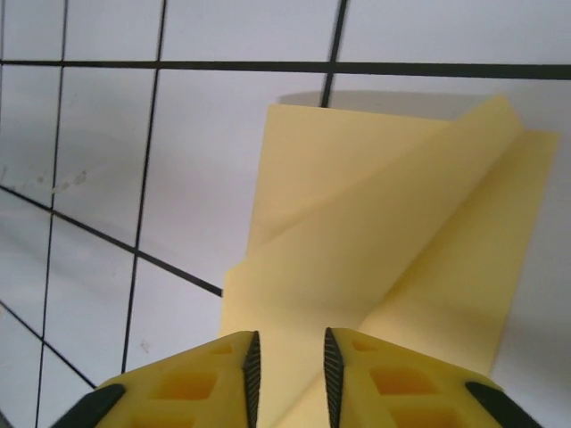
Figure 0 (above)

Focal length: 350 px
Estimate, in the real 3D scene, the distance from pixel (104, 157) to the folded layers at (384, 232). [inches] 6.8 inches.
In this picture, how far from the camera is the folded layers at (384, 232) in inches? 4.6 inches.
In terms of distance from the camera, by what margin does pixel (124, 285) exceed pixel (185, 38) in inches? 1.4 inches.
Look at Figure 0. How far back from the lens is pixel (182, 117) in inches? 6.7 inches.
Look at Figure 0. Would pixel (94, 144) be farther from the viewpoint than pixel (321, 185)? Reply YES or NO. YES.
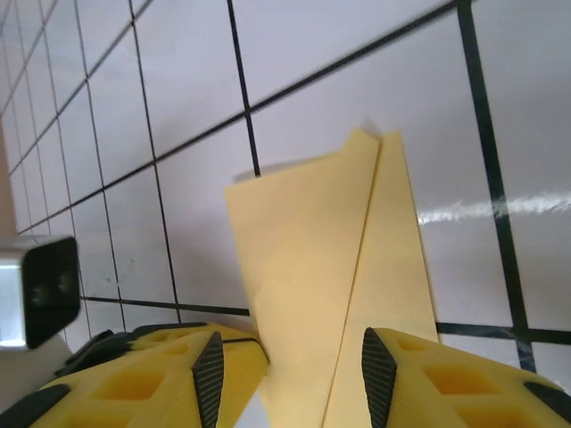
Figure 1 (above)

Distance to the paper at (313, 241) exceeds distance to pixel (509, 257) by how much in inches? 2.0 inches.
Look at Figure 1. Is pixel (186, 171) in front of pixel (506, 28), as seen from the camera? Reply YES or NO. NO.
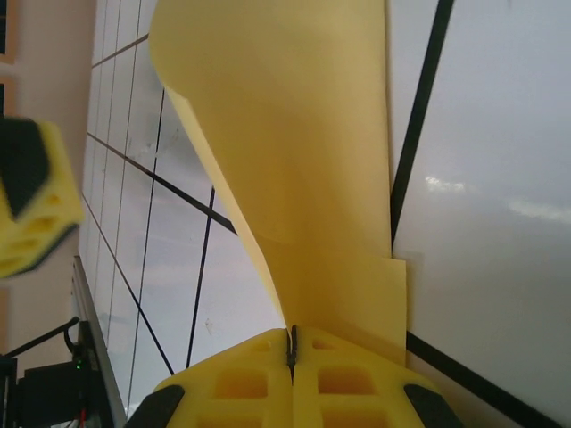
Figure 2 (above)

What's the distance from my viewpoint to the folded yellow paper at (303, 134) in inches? 3.8 inches.
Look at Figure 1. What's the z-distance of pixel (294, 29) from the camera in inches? 5.8 inches.
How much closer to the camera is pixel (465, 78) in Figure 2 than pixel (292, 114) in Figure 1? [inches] 3.3 inches.
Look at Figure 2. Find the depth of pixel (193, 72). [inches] 3.9 inches.
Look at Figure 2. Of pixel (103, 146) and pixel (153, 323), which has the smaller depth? Pixel (153, 323).
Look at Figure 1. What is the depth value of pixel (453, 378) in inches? 2.8 inches.
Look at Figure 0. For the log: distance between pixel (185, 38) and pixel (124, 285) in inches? 5.4 inches.
